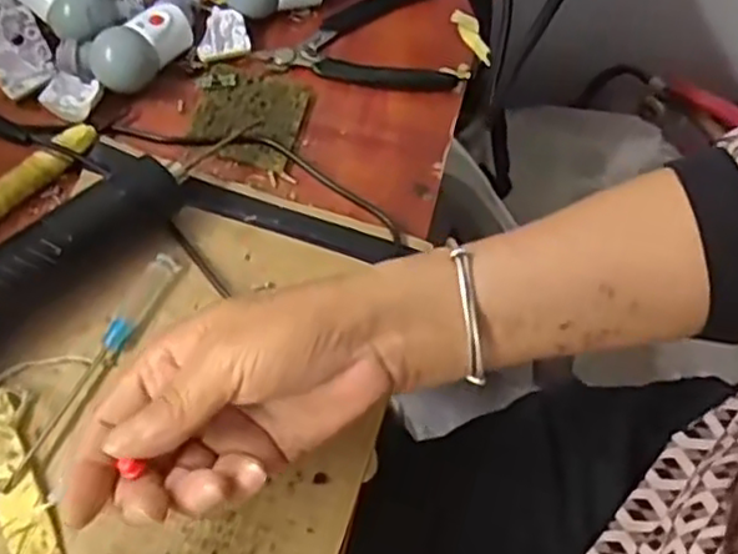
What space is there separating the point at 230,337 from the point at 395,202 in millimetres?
163

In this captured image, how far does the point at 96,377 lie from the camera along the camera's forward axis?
0.377 meters

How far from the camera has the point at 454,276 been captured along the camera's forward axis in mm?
332

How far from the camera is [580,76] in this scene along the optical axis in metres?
1.008

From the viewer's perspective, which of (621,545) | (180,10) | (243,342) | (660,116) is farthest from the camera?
(660,116)

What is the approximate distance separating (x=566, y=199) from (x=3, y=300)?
26.23 inches

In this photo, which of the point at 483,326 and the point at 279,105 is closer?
the point at 483,326

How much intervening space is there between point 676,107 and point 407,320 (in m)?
0.641

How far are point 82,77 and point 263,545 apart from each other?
10.76 inches

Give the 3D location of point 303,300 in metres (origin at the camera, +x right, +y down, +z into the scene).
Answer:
(-0.025, 0.009, 0.309)

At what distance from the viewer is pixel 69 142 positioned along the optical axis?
0.423 metres

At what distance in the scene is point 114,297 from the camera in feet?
1.293

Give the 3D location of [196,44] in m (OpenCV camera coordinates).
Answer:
(-0.102, -0.138, 0.467)

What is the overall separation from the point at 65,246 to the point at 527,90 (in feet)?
2.583

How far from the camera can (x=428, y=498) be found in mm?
496

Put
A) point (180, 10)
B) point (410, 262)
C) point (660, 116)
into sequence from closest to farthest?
point (410, 262)
point (180, 10)
point (660, 116)

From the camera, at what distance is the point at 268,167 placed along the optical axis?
0.439 meters

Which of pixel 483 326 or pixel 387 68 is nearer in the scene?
pixel 483 326

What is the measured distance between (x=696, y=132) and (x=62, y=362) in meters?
0.712

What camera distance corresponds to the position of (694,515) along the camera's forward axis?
0.353 m

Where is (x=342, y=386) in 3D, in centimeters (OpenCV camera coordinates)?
(-1.1, 4.3, 31.8)

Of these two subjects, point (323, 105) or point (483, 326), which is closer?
point (483, 326)

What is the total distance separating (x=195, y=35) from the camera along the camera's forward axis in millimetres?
464
